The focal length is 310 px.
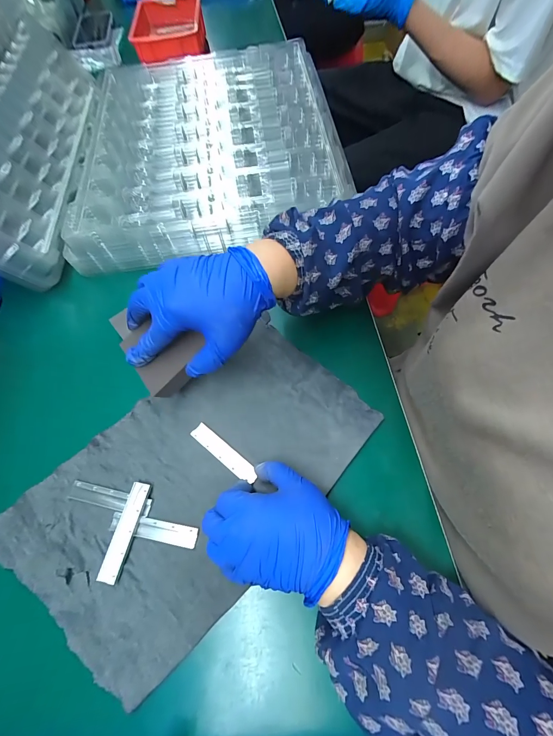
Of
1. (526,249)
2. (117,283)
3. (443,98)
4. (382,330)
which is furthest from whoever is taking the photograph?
(382,330)

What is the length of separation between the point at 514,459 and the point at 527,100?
0.760 feet

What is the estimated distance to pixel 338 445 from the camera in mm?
297

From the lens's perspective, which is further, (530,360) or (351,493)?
(351,493)

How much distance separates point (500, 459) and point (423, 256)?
20.1 centimetres

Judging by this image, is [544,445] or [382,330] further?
[382,330]

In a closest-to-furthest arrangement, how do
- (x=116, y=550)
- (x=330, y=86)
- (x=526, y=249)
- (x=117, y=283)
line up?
(x=526, y=249), (x=116, y=550), (x=117, y=283), (x=330, y=86)

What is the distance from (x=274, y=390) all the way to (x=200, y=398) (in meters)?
0.080

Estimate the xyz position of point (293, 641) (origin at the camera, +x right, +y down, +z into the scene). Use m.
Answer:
(0.014, 0.221, 0.232)

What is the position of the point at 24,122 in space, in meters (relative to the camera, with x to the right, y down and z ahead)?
(-0.341, -0.332, 0.453)

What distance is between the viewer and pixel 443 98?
0.727m

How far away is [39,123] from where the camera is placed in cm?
47.4

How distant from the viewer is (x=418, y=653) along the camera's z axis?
0.564ft

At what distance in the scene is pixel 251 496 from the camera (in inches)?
9.34

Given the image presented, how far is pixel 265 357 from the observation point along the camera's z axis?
351mm

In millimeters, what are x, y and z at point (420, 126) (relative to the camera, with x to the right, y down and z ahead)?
(339, -559, 728)

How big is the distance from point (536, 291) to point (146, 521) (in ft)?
1.159

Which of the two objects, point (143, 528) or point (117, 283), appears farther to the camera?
point (117, 283)

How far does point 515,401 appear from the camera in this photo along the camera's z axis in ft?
0.606

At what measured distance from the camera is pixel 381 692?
17.4 centimetres

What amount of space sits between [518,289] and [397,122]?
82.0cm

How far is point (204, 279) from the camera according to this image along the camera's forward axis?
251 mm

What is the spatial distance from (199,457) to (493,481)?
25.0cm
